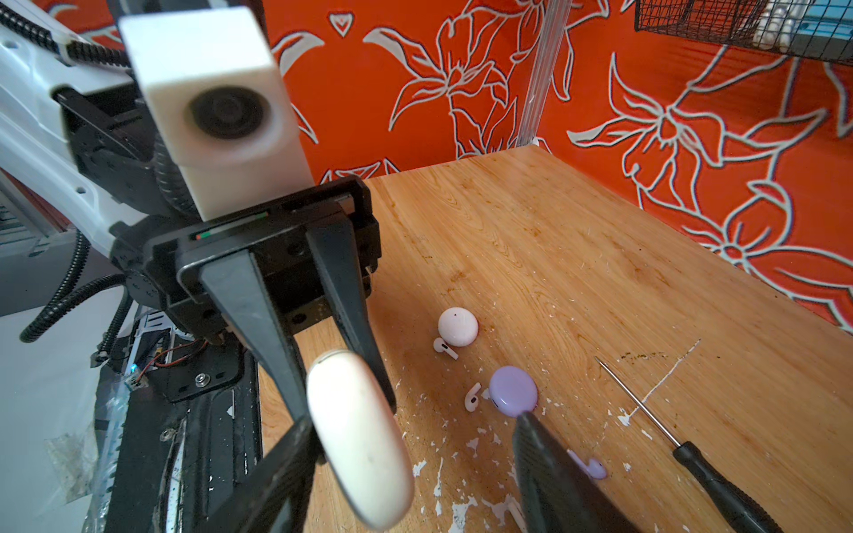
The distance from the camera to the white earbud @ column 440, row 345 is 36.0 cm.
